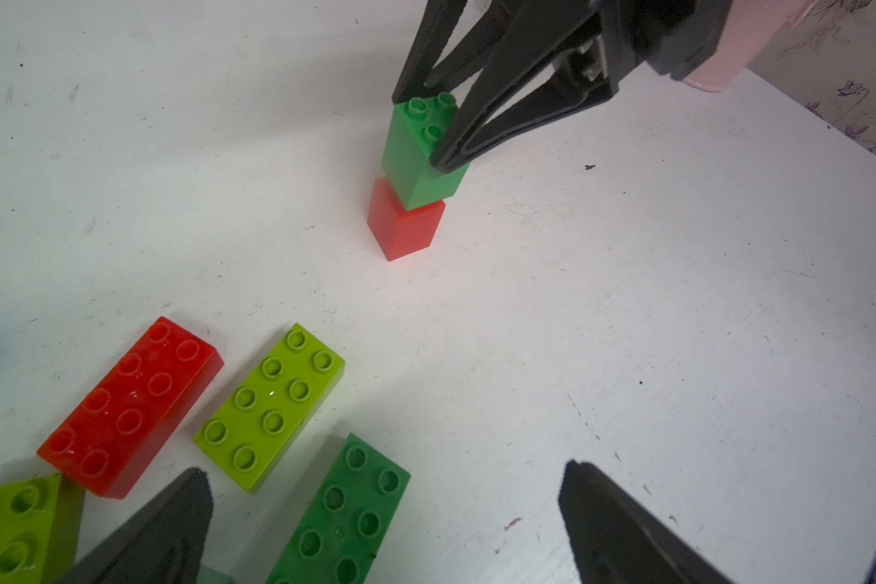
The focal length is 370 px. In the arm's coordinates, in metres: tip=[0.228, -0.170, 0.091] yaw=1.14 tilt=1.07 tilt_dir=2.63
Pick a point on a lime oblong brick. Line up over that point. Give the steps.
Lime oblong brick: at (271, 404)
Going straight down, the gripper lands at: (367, 504)
Error right in the image ≈ -0.044 m
Error up in the image ≈ 0.035 m
Image right, in the arm's axes = (cos(yaw), sin(yaw)) = (cos(1.14), sin(1.14)) = (0.418, 0.909)
Image up, in the arm's axes = (-sin(yaw), cos(yaw)) = (-0.909, 0.418)
Move = error right · image right + error up · image up = -0.044 · (0.418, 0.909) + 0.035 · (-0.909, 0.418) = (-0.050, -0.025) m
New position = tip + move = (0.228, -0.170) + (-0.050, -0.025) = (0.178, -0.195) m
Length of the move = √((-0.050)² + (-0.025)²) = 0.056 m
Lined up already (within 0.02 m)? 0.056 ≥ 0.02, so no
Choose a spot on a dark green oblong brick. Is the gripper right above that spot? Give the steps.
Dark green oblong brick: at (339, 525)
Going straight down, the gripper lands at: (367, 504)
Error right in the image ≈ -0.010 m
Error up in the image ≈ -0.007 m
Image right, in the arm's axes = (cos(yaw), sin(yaw)) = (cos(1.14), sin(1.14)) = (0.418, 0.909)
Image up, in the arm's axes = (-sin(yaw), cos(yaw)) = (-0.909, 0.418)
Move = error right · image right + error up · image up = -0.010 · (0.418, 0.909) + (-0.007) · (-0.909, 0.418) = (0.002, -0.012) m
New position = tip + move = (0.228, -0.170) + (0.002, -0.012) = (0.230, -0.182) m
Length of the move = √(0.002² + (-0.012)²) = 0.012 m
Lined up (within 0.02 m)? 0.012 < 0.02, so yes
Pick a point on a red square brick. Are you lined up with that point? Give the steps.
Red square brick: at (404, 223)
Going straight down, the gripper lands at: (367, 504)
Error right in the image ≈ 0.014 m
Error up in the image ≈ 0.127 m
Image right, in the arm's axes = (cos(yaw), sin(yaw)) = (cos(1.14), sin(1.14)) = (0.418, 0.909)
Image up, in the arm's axes = (-sin(yaw), cos(yaw)) = (-0.909, 0.418)
Move = error right · image right + error up · image up = 0.014 · (0.418, 0.909) + 0.127 · (-0.909, 0.418) = (-0.110, 0.066) m
New position = tip + move = (0.228, -0.170) + (-0.110, 0.066) = (0.118, -0.104) m
Length of the move = √((-0.110)² + 0.066²) = 0.128 m
Lined up (within 0.02 m)? 0.128 ≥ 0.02, so no
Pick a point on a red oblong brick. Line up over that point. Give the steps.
Red oblong brick: at (131, 409)
Going straight down, the gripper lands at: (367, 504)
Error right in the image ≈ -0.096 m
Error up in the image ≈ 0.030 m
Image right, in the arm's axes = (cos(yaw), sin(yaw)) = (cos(1.14), sin(1.14)) = (0.418, 0.909)
Image up, in the arm's axes = (-sin(yaw), cos(yaw)) = (-0.909, 0.418)
Move = error right · image right + error up · image up = -0.096 · (0.418, 0.909) + 0.030 · (-0.909, 0.418) = (-0.067, -0.075) m
New position = tip + move = (0.228, -0.170) + (-0.067, -0.075) = (0.161, -0.245) m
Length of the move = √((-0.067)² + (-0.075)²) = 0.101 m
Lined up already (within 0.02 m)? 0.101 ≥ 0.02, so no
